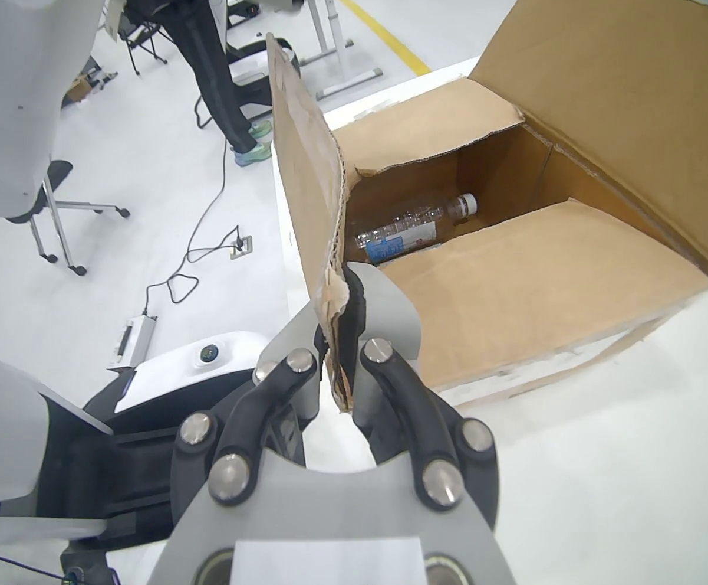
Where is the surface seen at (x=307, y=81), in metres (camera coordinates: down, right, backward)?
(-1.641, -0.370, -2.085)

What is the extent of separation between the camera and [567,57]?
0.714ft

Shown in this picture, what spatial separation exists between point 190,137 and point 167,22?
44.27 inches

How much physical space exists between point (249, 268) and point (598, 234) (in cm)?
129.2

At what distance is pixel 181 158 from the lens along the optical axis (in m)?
1.97

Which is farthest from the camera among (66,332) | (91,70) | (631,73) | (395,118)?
(91,70)

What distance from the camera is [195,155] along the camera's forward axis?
1.95 meters

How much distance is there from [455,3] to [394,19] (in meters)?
0.53

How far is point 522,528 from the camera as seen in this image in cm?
24.0

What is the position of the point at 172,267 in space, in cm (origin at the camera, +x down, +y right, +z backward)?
(-13.0, -96.6, -143.5)

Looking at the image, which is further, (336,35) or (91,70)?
(91,70)

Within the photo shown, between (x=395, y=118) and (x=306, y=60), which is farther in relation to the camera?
(x=306, y=60)

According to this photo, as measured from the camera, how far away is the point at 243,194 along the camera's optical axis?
1.58 metres

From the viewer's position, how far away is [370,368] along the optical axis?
0.269 feet

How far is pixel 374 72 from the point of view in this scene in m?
1.84

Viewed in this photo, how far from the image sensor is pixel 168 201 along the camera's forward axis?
1.75 metres

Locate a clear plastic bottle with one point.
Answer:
(415,225)

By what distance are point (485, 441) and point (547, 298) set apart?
14.3cm
